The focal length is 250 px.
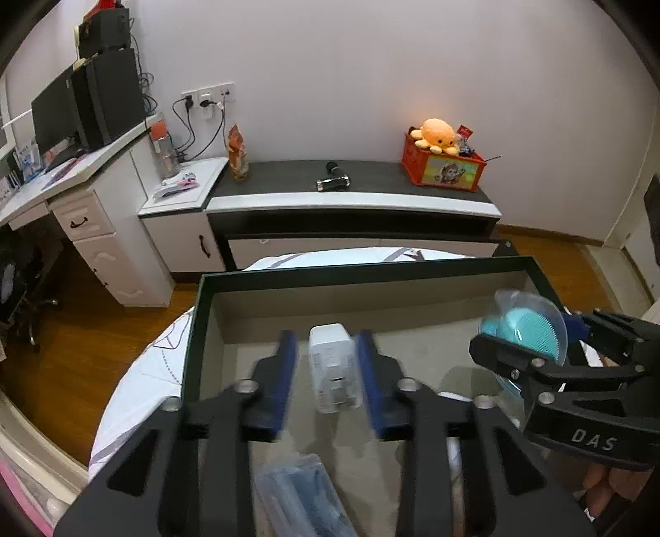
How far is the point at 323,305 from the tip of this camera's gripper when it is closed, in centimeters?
6.0

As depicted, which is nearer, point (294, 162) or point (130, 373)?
point (130, 373)

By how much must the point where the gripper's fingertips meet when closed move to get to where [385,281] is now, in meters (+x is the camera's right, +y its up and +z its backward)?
(0.045, 0.028, -0.048)

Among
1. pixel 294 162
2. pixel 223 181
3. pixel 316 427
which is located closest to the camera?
pixel 316 427

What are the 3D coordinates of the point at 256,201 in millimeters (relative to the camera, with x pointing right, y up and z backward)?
(-234, 246, -848)

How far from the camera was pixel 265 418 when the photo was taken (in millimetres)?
66

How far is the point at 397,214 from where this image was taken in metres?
0.88

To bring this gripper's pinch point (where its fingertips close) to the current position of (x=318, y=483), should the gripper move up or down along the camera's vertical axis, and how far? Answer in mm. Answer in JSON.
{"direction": "down", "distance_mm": 55}

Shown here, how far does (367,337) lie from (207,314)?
106 mm

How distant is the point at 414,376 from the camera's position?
170 millimetres

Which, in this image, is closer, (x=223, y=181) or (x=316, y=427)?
(x=316, y=427)

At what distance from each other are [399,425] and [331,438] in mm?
100

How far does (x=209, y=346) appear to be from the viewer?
15.1 centimetres

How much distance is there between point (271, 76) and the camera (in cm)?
77.8

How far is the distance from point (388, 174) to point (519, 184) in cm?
95.6

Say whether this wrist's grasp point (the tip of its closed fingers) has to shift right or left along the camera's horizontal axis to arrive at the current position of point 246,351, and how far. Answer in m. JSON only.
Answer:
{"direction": "left", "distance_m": 0.058}

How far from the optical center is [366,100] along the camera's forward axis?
0.88 m

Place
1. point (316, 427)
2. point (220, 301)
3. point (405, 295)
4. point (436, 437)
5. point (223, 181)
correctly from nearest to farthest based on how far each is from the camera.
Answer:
point (436, 437), point (316, 427), point (220, 301), point (405, 295), point (223, 181)

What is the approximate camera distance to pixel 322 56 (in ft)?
2.38

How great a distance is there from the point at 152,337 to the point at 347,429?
1107mm

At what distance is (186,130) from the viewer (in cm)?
89.8

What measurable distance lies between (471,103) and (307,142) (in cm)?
80.9

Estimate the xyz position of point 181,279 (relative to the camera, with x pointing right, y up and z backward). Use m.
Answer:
(-0.686, -0.033, -1.095)

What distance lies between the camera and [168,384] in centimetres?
15.8

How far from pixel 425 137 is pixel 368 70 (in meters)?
0.36

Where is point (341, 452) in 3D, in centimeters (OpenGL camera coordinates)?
(1.2, -11.7, -13.5)

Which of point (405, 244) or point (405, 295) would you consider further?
point (405, 244)
